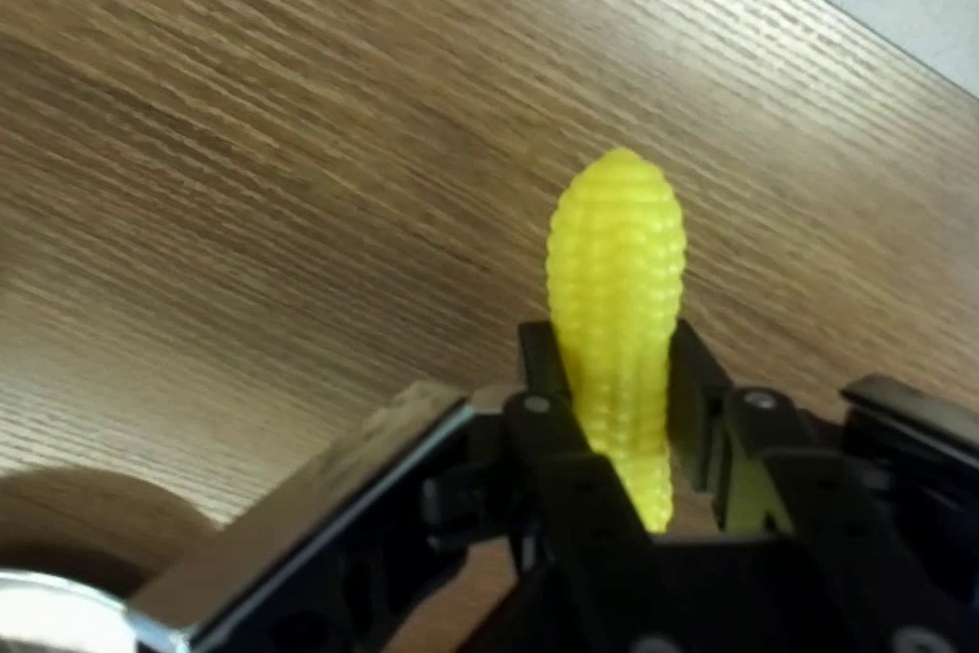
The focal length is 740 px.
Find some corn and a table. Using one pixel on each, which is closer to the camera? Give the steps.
Corn: at (618, 272), depth: about 15.2 cm
Table: at (249, 262), depth: about 23.2 cm
Compare the depths: 15.2 < 23.2
Answer: corn
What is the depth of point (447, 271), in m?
0.238
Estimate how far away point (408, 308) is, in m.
0.241
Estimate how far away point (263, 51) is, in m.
0.213
